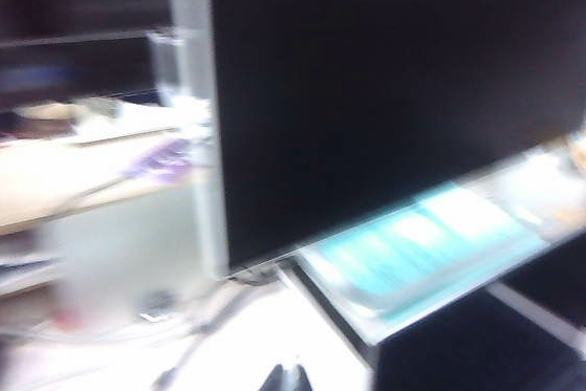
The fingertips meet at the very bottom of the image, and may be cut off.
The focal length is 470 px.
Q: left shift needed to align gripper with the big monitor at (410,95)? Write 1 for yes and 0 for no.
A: 0
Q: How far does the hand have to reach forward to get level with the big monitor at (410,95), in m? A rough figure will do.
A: About 0.35 m.
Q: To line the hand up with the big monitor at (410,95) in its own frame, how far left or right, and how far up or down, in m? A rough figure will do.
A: Right by 0.07 m, down by 0.05 m.
